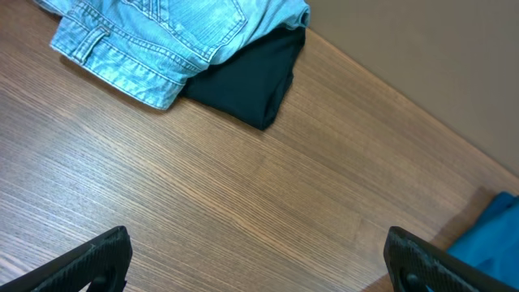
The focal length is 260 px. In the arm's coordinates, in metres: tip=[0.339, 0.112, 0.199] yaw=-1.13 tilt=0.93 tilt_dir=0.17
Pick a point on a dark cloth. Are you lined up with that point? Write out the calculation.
Dark cloth: pixel (242, 86)
Going straight down, the gripper lands at: (190, 255)
Gap right in the image ≈ 0.038 m
Gap up in the image ≈ 0.203 m
Image right, in the arm's axes = (cos(yaw), sin(yaw)) = (cos(-1.13), sin(-1.13)) = (0.427, -0.904)
Image up, in the arm's axes = (-sin(yaw), cos(yaw)) = (0.904, 0.427)
Move = gap right × image right + gap up × image up = 0.038 × (0.427, -0.904) + 0.203 × (0.904, 0.427) = (0.200, 0.052) m
Target = tip + move = (0.339, 0.112) + (0.200, 0.052) = (0.539, 0.164) m
Distance to move = √(0.200² + 0.052²) = 0.207 m
Lined up (within 0.02 m)? 0.207 ≥ 0.02, so no
